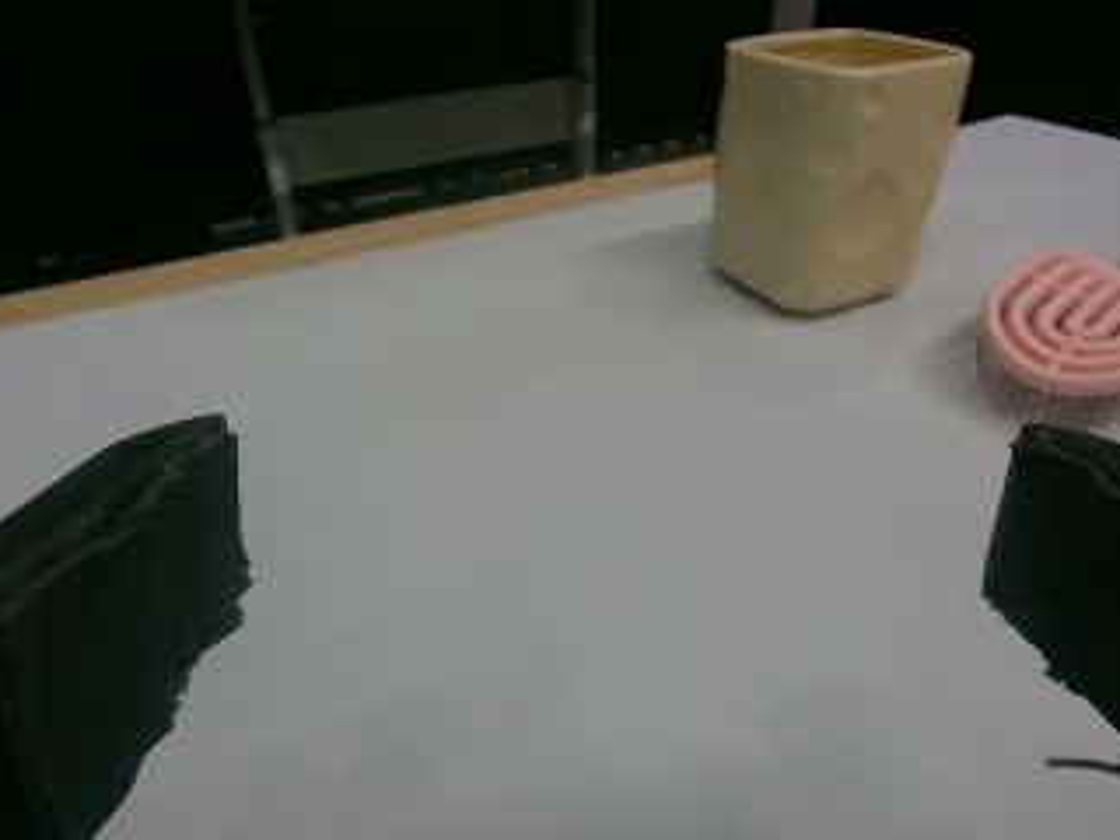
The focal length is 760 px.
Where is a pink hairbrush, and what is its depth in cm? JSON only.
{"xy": [1097, 330], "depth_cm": 28.7}
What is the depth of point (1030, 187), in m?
0.500
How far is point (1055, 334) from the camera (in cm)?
28.8
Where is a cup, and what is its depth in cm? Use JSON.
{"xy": [845, 96], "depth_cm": 29.8}
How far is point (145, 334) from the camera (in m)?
0.363
